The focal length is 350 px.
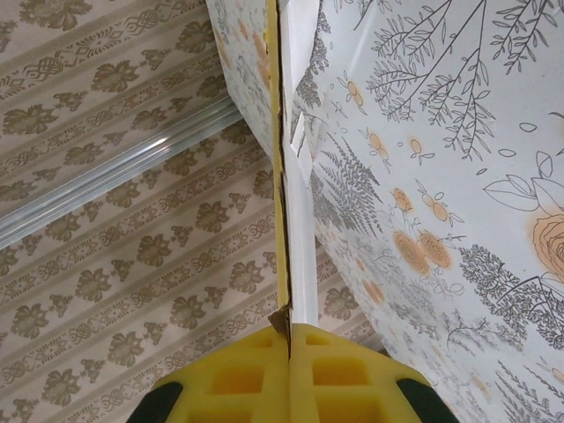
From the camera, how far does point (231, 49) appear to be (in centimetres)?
45.7

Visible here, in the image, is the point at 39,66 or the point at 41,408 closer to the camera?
the point at 39,66

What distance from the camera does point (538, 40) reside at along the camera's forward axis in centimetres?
9.9

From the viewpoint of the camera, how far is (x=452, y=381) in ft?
1.144

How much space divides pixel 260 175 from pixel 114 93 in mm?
309

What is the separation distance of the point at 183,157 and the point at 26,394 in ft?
1.772

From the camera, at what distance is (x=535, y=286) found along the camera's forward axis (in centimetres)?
15.8

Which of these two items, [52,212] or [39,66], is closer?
[39,66]

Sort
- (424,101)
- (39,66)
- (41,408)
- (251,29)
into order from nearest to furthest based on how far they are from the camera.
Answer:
(424,101), (251,29), (39,66), (41,408)

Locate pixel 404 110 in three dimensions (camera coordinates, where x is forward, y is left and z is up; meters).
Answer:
(0.177, -0.062, 0.052)

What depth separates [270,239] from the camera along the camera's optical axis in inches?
27.69

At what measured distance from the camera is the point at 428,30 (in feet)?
0.441

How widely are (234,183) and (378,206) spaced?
0.479 m

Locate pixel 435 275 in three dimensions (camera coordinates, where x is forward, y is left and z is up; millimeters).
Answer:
(251, -111, -47)

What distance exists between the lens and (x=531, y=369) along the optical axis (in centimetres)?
19.9

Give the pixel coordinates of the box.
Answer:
(297, 176)

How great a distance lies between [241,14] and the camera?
0.337 meters

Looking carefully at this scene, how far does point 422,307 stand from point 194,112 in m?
0.572
